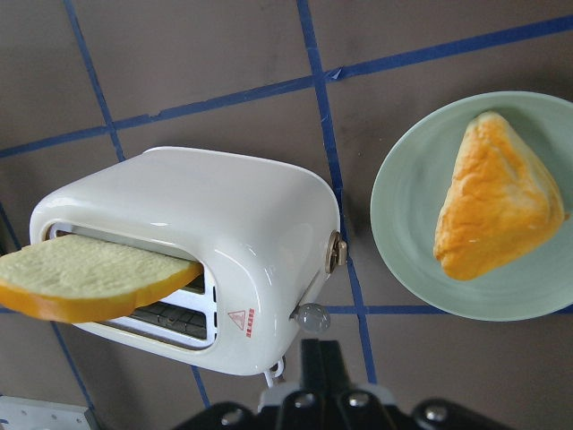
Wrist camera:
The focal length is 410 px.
> Tell me which of the spot at x=315, y=141 and the spot at x=175, y=220 is more distant from the lens.
A. the spot at x=315, y=141
B. the spot at x=175, y=220
A
> Is distance camera to the spot at x=360, y=198 smaller than 0.24 m?
A. Yes
B. No
B
> I'd like to know which is nearer the camera: the spot at x=528, y=256 or the spot at x=145, y=250.
A. the spot at x=145, y=250
B. the spot at x=528, y=256
A
> the spot at x=485, y=270 vs the spot at x=205, y=219, which is further away
A. the spot at x=205, y=219
B. the spot at x=485, y=270
B
